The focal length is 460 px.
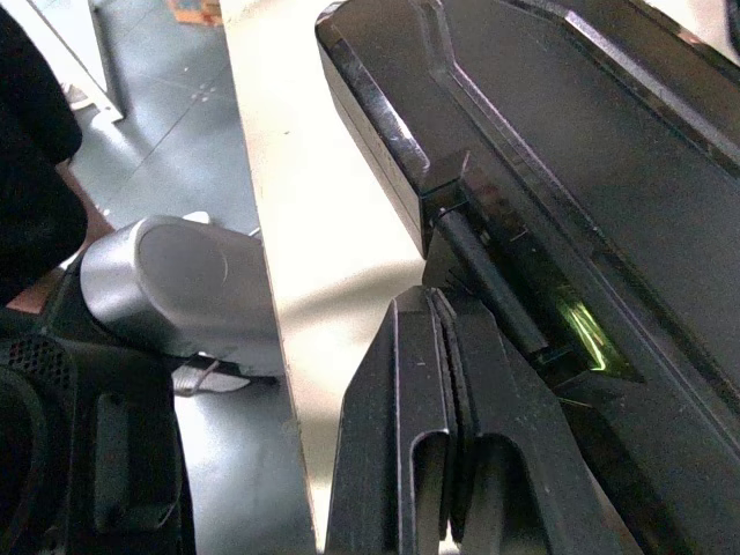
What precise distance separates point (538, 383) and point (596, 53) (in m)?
0.08

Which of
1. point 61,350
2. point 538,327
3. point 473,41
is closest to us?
point 538,327

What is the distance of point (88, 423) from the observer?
223 millimetres

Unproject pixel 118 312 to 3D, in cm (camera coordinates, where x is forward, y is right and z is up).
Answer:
(29.5, -16.0, -2.3)

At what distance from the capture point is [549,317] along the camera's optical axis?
0.251 feet

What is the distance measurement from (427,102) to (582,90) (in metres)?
0.03

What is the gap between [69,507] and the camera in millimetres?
202

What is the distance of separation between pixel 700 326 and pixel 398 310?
0.155 feet

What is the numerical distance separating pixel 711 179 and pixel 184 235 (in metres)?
0.31

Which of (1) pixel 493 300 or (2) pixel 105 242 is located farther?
(2) pixel 105 242

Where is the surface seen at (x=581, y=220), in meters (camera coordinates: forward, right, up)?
(0.080, 0.038, 0.010)

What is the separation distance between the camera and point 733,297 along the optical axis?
2.75 inches

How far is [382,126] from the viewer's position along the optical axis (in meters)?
0.10

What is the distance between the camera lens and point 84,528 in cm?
20.2

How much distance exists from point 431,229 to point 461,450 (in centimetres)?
4.8

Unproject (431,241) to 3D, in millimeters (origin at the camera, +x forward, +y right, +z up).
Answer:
(98, 15, 8)

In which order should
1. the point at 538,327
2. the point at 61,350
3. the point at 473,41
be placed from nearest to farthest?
the point at 538,327, the point at 473,41, the point at 61,350

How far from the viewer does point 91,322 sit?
0.981 ft

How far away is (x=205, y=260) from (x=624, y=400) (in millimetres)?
307

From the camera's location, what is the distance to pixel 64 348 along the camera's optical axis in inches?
9.08

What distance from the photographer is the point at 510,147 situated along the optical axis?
9.0 cm

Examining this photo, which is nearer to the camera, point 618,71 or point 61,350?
point 618,71

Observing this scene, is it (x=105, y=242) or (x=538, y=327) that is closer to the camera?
(x=538, y=327)
